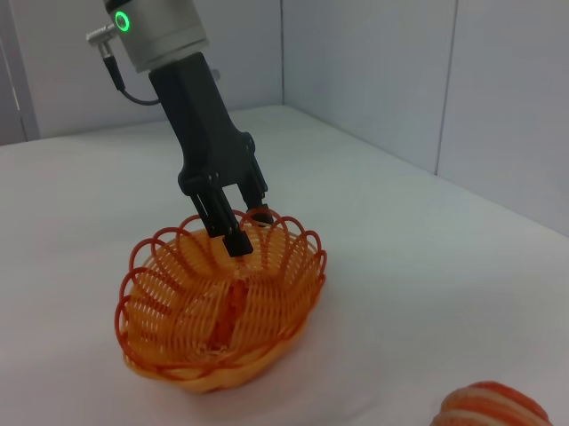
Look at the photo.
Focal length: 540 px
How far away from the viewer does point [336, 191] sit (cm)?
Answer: 59.6 centimeters
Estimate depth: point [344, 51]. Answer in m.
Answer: 0.732 meters
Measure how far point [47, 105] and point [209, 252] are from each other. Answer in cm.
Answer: 49.1 centimeters
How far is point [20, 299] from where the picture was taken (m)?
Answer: 0.419 meters
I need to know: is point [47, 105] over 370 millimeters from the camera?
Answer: Yes
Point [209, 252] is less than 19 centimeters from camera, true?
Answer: No
